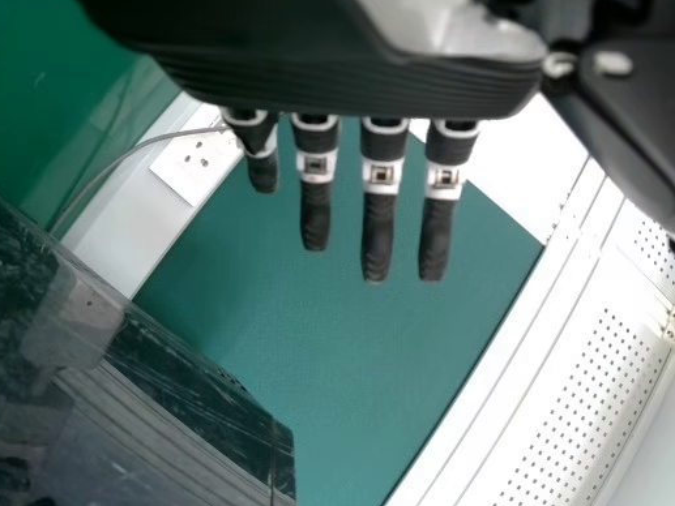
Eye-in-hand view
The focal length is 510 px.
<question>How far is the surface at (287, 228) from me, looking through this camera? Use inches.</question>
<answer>24.0 in.</answer>
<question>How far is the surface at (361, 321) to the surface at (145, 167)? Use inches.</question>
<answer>12.4 in.</answer>
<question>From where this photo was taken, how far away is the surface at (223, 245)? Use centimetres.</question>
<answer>58.9 cm.</answer>
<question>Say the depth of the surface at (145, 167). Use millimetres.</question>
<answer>567 mm.</answer>
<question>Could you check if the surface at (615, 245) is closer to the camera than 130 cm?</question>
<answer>Yes.</answer>
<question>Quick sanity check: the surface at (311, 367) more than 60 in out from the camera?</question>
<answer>No.</answer>
